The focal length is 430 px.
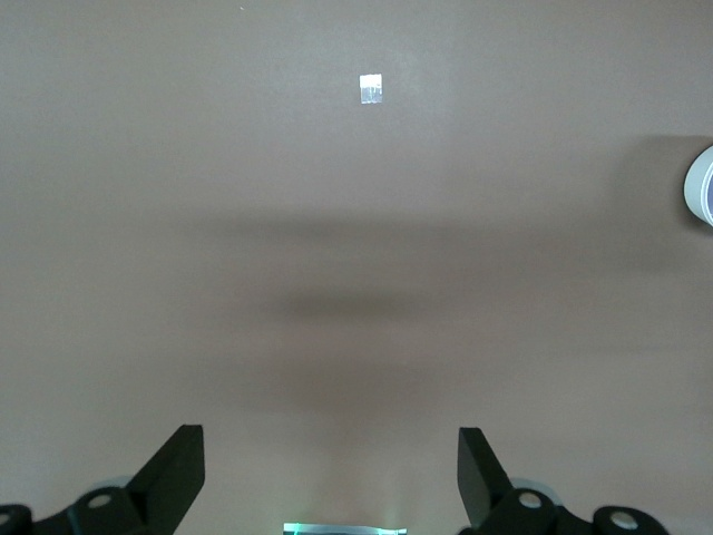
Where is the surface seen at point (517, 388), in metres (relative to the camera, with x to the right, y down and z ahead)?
(0.223, 0.164, 0.608)

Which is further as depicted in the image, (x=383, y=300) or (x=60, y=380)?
(x=60, y=380)

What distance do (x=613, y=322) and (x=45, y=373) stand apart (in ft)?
2.595

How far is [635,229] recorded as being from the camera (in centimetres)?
54.2

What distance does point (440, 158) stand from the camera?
1.684 feet

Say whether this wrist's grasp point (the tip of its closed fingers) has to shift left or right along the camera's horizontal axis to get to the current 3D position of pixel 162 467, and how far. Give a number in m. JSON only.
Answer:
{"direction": "left", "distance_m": 0.045}

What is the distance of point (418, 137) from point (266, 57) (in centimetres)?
19.2

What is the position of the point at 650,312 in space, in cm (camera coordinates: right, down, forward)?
(39.0, 5.4, 57.6)

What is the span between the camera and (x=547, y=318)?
1.895 feet

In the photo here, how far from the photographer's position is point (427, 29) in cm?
46.9

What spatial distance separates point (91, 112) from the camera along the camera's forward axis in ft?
1.621

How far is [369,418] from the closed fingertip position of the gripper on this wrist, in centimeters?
48.4

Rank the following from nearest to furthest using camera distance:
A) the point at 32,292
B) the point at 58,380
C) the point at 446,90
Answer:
the point at 446,90
the point at 32,292
the point at 58,380

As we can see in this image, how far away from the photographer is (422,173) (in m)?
0.518

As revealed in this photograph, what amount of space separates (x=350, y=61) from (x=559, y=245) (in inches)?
13.38

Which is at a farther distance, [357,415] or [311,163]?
[357,415]

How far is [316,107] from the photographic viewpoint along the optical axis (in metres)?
0.494

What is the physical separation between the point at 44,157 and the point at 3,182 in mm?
62

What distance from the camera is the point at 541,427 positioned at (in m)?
0.626

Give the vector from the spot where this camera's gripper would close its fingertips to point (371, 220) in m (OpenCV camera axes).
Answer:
(0.025, -0.127, 0.372)

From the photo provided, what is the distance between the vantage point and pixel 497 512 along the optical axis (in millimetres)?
103

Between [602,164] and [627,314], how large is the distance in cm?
20.8

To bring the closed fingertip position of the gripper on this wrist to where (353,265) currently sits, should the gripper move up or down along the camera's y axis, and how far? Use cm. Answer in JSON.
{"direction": "up", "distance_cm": 7.1}

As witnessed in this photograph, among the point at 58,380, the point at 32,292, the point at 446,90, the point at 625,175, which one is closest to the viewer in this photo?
the point at 446,90

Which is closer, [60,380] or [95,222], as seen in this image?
[95,222]

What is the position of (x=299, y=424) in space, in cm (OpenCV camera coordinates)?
(-8.9, 22.1, 62.8)

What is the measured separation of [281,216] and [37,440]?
1.676 feet
